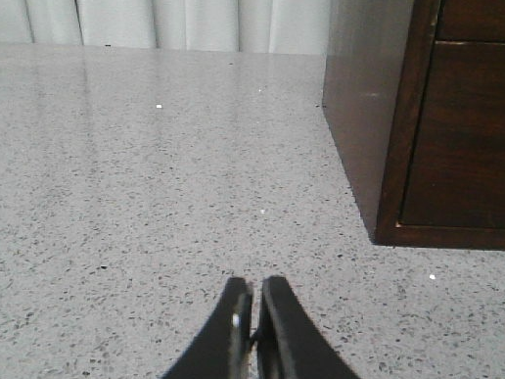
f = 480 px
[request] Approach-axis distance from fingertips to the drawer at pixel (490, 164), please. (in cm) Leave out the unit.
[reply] 13.7
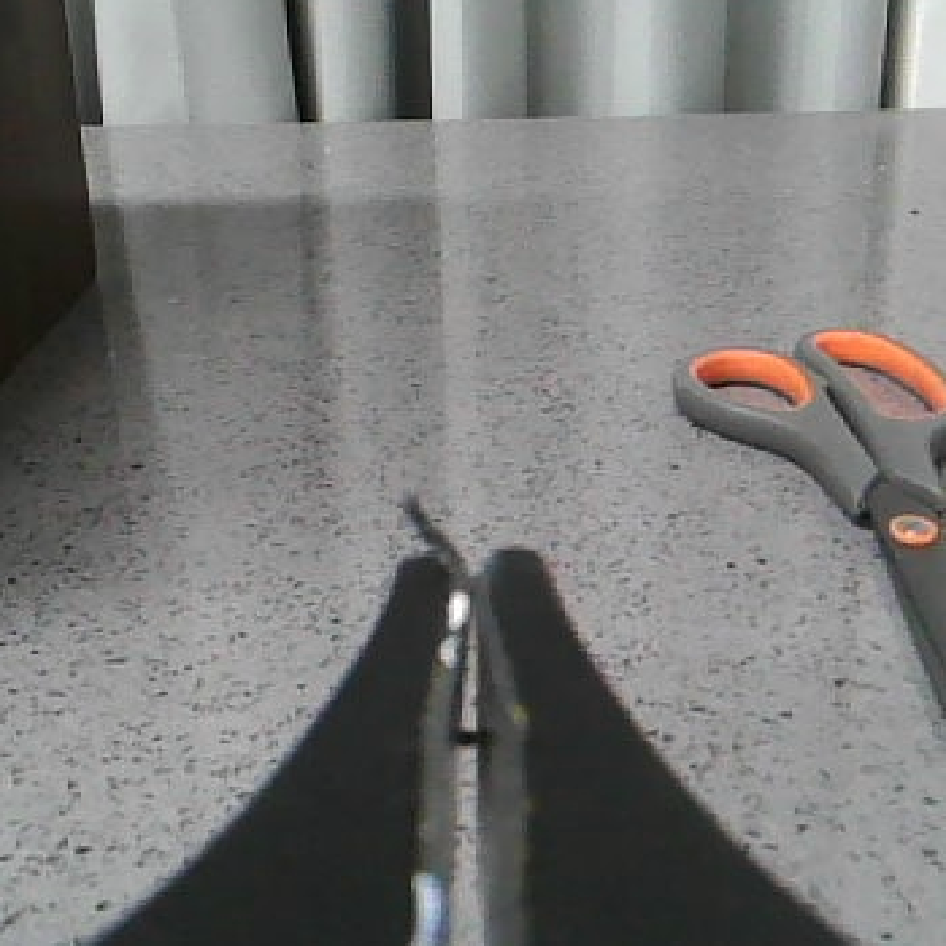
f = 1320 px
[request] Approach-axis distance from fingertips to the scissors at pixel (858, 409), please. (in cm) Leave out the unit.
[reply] 23.0
